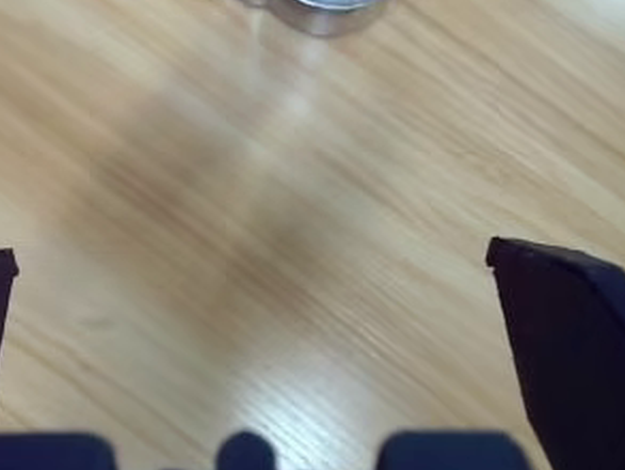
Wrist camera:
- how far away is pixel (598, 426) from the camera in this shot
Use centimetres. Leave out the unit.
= 9.0
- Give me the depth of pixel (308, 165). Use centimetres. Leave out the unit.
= 29.5
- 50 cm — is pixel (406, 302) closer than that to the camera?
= yes
